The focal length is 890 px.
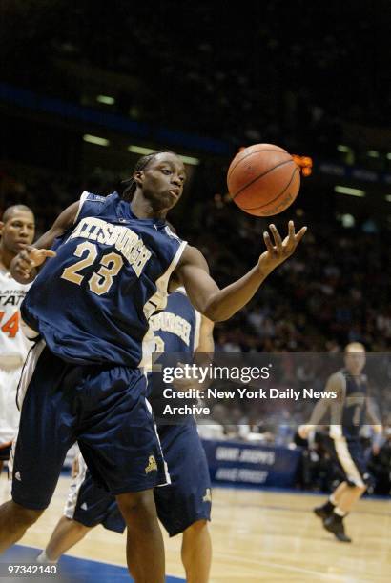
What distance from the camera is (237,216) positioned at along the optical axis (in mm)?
23578

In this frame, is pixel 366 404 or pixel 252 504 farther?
pixel 252 504

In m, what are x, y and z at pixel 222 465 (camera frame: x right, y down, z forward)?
(0.46, 2.92, 14.95)

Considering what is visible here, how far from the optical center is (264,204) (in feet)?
13.6

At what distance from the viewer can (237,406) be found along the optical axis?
5836 millimetres

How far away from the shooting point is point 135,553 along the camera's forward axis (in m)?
3.72

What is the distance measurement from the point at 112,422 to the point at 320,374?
4735mm

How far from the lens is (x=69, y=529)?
523 centimetres

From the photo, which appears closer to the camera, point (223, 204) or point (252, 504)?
point (252, 504)

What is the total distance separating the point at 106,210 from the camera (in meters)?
4.01

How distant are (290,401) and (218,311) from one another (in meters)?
1.68

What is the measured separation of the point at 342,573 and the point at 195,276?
3707mm

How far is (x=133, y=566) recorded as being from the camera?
150 inches

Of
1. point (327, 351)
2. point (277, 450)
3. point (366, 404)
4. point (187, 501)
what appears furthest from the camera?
point (327, 351)

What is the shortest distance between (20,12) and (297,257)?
10.9 m

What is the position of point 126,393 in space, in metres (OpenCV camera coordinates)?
(-0.29, 0.43, 3.73)

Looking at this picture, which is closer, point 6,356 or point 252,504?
point 6,356

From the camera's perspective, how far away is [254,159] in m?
4.23

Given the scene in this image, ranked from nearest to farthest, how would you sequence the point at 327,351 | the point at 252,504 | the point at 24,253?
the point at 24,253 < the point at 252,504 < the point at 327,351

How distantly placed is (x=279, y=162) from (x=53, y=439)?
1663mm

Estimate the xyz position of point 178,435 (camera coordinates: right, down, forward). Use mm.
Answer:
(-89, 772, 4750)

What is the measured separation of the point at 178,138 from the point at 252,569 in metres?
17.6

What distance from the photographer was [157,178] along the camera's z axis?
406cm
